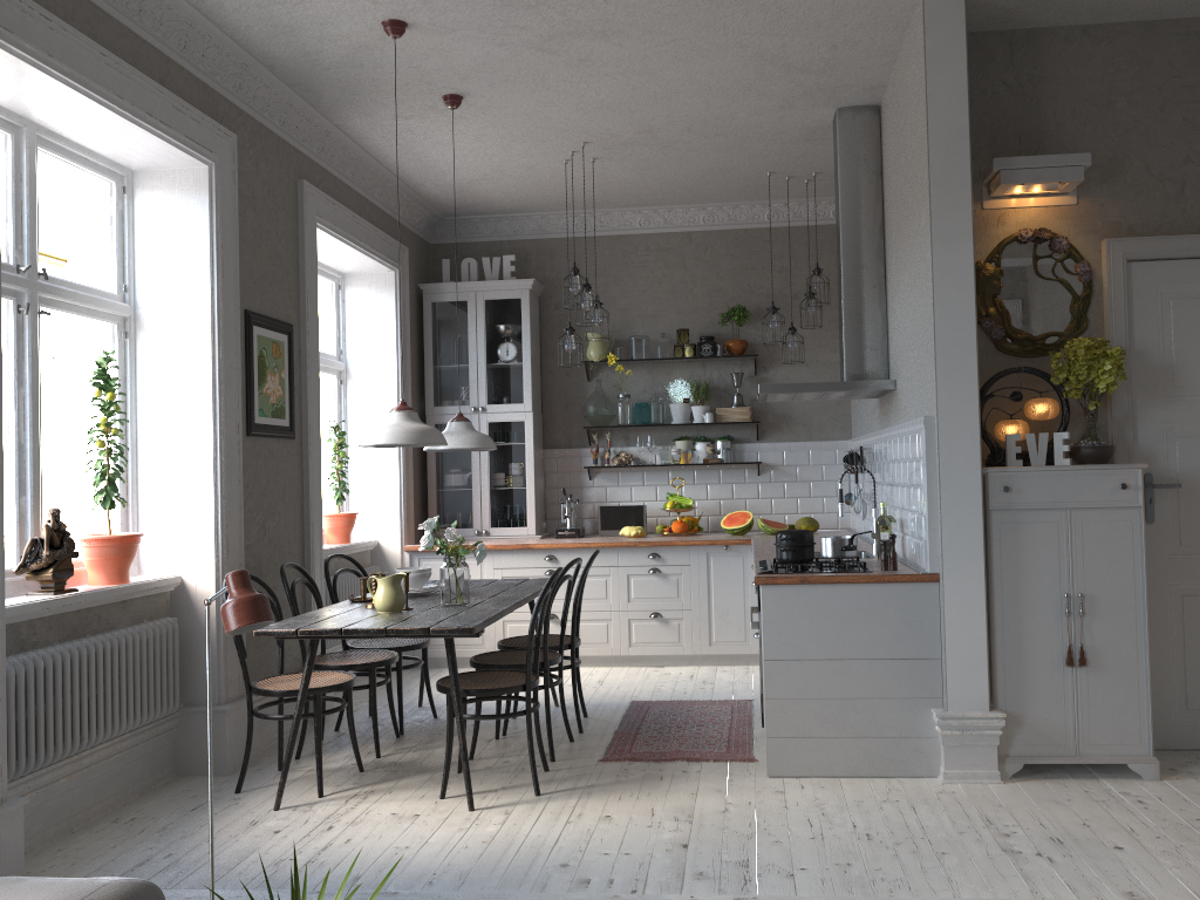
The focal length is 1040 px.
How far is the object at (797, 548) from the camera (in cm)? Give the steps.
Opposite edges: (775, 546), (814, 546)
True size ~ 17.5 cm
Apparent size = 814 - 775 = 39 px
Depth = focal length * true size / apparent size = 1040 * 17.5 / 39 = 466.7 cm
